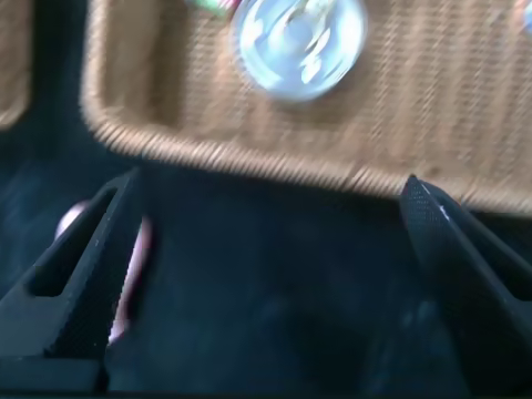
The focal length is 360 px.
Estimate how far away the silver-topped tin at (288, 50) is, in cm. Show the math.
Actual size ~ 6.5 cm
Edges: (235, 50), (361, 50)
Size in pixels = 361 - 235 = 126 px
Distance from the camera = focal length * actual size / size in pixels = 360 * 6.5 / 126 = 18.6 cm
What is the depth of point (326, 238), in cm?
24.2
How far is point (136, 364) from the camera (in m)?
0.264
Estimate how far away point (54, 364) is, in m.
0.064
